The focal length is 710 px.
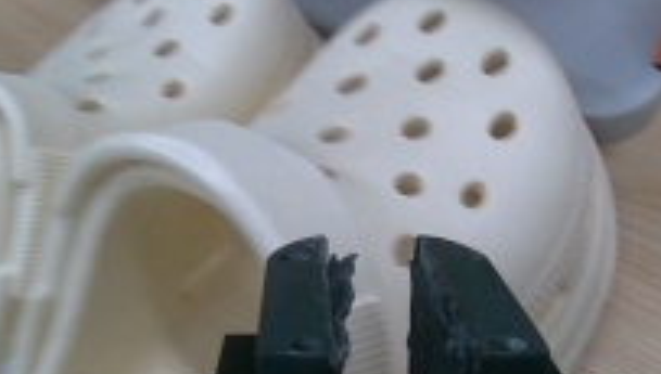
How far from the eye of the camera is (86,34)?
9.87 inches

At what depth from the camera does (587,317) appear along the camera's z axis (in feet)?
0.63

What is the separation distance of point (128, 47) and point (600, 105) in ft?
0.52

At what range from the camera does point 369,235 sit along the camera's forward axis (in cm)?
14.4

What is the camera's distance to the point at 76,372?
0.17 meters

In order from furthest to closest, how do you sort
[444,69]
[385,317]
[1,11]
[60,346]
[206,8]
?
[1,11], [206,8], [444,69], [60,346], [385,317]

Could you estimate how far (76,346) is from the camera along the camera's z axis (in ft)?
0.53

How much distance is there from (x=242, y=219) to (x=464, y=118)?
0.09 meters

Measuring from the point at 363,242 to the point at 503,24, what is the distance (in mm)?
103

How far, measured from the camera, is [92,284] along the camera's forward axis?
15.9 cm

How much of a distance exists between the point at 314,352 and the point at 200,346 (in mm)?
127

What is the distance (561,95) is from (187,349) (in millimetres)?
121

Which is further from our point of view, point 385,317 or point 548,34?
point 548,34

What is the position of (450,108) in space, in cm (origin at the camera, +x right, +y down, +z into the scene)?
(3.1, -2.0, 18.5)

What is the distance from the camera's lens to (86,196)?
0.498ft

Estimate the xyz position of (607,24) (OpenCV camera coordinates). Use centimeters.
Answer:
(10.2, -5.9, 26.9)

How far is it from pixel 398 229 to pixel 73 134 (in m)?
0.09

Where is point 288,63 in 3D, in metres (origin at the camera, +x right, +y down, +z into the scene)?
(-0.015, -0.041, 0.244)

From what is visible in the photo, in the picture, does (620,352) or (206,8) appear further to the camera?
(206,8)

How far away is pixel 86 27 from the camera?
0.26 m

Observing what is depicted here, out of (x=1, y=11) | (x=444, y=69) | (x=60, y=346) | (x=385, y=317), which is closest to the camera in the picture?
(x=385, y=317)

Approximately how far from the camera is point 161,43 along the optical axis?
23.3cm

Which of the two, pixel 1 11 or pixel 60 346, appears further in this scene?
pixel 1 11
